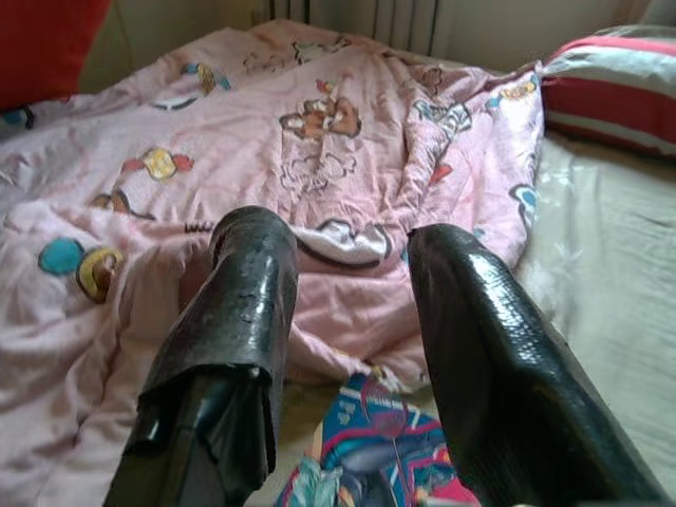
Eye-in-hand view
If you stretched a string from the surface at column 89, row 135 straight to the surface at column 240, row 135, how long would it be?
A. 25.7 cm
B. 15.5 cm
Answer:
A
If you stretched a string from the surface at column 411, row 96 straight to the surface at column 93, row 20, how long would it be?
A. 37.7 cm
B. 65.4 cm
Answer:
B
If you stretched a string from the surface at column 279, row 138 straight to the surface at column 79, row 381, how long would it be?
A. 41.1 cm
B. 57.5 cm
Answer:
B
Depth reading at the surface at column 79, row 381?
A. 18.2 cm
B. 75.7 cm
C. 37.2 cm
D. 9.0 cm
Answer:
C
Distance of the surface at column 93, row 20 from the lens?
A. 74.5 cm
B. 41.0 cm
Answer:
A
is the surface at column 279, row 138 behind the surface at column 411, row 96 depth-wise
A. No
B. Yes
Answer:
A
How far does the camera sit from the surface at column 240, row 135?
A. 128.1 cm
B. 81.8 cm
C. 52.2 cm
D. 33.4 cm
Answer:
B
